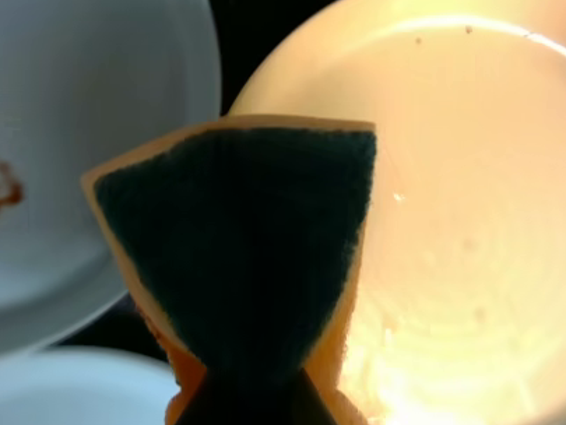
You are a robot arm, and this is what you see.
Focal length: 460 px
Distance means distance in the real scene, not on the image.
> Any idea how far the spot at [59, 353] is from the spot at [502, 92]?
18.0 cm
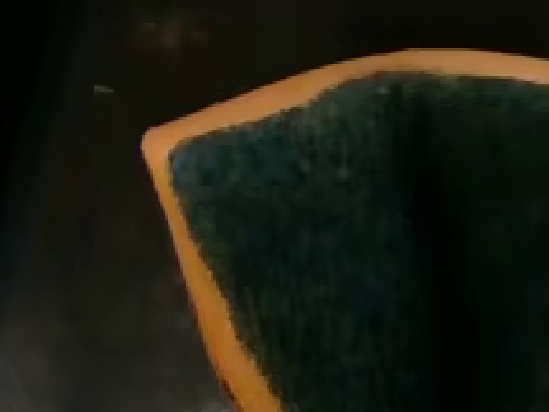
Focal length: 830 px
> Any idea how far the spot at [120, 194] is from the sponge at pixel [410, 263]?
13.3 cm
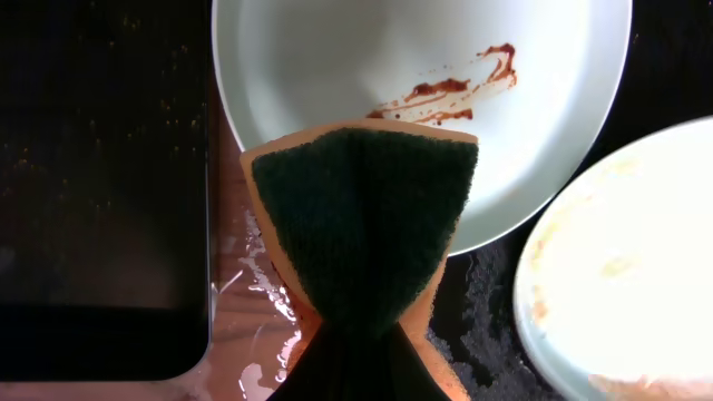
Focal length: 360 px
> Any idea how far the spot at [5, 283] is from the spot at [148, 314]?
6.9 cm
